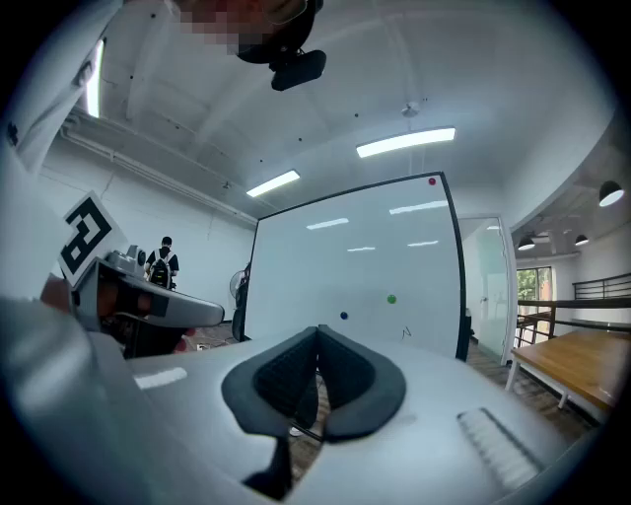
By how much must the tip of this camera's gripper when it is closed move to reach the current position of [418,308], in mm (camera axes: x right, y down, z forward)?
(357, 142, 324)

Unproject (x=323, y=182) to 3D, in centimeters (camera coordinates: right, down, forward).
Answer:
(18.8, -157.0, 325.0)

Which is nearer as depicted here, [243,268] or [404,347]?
[404,347]

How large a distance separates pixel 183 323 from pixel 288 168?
3.456 meters

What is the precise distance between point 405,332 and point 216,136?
12.376 feet

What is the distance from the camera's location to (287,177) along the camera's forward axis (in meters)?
2.126

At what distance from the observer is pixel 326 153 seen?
250.1 centimetres

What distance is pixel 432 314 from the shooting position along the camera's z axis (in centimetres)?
40.0

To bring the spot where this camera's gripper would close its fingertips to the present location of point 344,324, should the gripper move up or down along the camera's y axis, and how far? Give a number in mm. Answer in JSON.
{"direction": "down", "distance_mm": 243}

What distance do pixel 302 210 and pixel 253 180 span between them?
3346 millimetres

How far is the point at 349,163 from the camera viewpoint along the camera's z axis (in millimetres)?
2628

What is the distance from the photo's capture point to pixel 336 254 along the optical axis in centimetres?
65.7

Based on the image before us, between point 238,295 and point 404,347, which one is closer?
point 404,347

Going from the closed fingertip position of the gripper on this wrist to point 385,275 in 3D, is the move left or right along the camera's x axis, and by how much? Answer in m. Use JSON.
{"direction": "right", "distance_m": 0.266}

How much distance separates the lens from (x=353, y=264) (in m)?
0.604

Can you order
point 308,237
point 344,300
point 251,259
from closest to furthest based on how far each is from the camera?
1. point 344,300
2. point 308,237
3. point 251,259

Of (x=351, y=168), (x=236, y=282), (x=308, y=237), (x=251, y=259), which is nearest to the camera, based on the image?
(x=308, y=237)

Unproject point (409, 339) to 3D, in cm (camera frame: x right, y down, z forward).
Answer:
(32.4, 30.6, 41.9)

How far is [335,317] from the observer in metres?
0.591

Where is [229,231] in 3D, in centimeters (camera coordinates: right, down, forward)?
(-221.7, -50.8, 349.4)

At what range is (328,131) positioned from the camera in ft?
6.831

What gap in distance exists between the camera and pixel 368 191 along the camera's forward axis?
63.7cm

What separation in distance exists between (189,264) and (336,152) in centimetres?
373.2

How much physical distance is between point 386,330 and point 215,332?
3.399 m

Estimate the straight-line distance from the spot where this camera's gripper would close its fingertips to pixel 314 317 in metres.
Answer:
0.595

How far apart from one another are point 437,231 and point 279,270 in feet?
2.552

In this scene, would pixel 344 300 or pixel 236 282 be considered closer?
pixel 344 300
